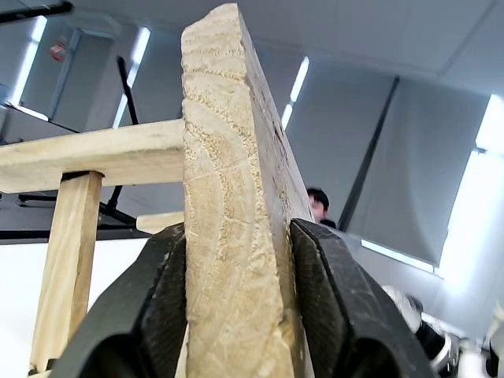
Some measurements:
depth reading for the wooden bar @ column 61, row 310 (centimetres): 11.8
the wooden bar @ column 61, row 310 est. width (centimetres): 2.6
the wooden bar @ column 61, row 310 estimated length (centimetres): 9.5
